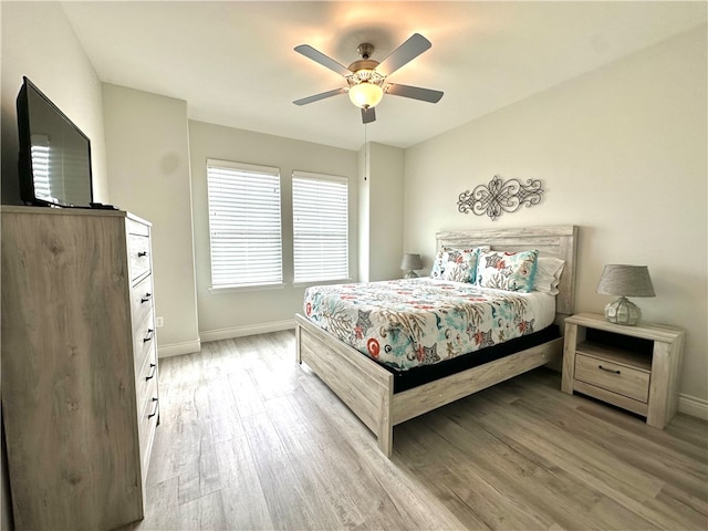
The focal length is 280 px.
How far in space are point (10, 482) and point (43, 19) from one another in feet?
7.51

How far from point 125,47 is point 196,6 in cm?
83

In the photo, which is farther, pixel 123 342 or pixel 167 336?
pixel 167 336

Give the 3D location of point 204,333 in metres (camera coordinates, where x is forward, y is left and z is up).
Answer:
(3.48, 1.85, -0.84)

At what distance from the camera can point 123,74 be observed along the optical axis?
248cm

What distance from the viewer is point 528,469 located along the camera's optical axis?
5.04 feet

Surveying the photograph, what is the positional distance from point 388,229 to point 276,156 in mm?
1947

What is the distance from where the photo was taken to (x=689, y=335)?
203 centimetres

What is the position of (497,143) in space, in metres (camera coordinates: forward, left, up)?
(3.16, -1.61, 1.37)

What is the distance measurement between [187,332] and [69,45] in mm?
2529

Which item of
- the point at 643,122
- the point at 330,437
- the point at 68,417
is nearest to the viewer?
the point at 68,417

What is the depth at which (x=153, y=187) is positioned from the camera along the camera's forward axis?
9.38 ft

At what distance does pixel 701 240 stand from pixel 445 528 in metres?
2.50

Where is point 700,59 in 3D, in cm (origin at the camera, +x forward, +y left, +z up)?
(191, -235, 140)

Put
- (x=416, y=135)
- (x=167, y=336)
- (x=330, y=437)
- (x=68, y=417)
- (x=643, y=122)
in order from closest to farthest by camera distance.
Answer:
1. (x=68, y=417)
2. (x=330, y=437)
3. (x=643, y=122)
4. (x=167, y=336)
5. (x=416, y=135)

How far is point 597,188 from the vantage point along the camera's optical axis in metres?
2.43

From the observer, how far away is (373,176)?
422 centimetres

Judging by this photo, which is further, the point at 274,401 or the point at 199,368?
the point at 199,368

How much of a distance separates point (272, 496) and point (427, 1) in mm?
2863

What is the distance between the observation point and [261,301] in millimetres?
3844

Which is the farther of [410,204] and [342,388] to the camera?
[410,204]

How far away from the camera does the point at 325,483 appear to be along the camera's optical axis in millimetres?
1448

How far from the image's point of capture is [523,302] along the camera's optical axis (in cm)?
230
